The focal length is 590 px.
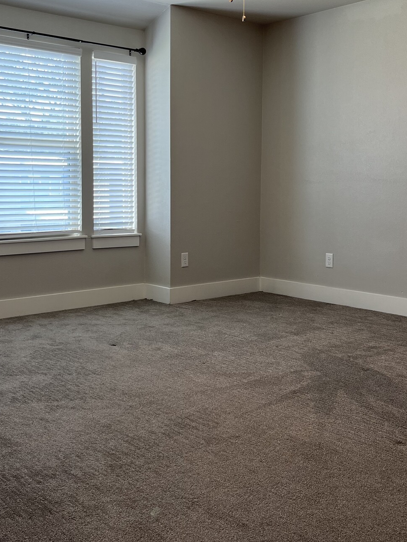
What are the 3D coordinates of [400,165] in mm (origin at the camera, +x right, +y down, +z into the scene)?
(1591, -853, 4787)

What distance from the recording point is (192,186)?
534 centimetres

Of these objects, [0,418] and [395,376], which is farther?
[395,376]

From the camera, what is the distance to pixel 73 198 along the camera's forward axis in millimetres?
5105

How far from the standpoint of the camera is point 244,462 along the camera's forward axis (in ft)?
7.44

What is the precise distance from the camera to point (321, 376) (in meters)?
3.29

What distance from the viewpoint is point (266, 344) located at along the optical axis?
395 cm

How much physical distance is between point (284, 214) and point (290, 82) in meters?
1.26

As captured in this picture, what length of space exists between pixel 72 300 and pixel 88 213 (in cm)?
77

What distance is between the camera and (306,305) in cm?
528

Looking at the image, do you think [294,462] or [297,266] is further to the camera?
[297,266]

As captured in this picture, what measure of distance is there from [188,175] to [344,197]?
139cm

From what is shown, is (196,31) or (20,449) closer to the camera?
(20,449)

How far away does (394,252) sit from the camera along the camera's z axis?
4.90 meters

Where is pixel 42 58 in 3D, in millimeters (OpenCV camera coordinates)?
(-1328, -1761, 4768)

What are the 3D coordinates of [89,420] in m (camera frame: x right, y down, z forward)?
(-0.51, 0.66, 2.67)

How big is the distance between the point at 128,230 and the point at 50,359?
7.02 feet

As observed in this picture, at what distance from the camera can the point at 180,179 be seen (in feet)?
17.2

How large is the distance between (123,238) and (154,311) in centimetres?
84

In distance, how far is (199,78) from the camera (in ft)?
17.2

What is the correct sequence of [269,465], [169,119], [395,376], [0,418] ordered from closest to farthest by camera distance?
[269,465] < [0,418] < [395,376] < [169,119]

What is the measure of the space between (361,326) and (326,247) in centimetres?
113

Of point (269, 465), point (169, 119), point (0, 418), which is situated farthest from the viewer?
point (169, 119)
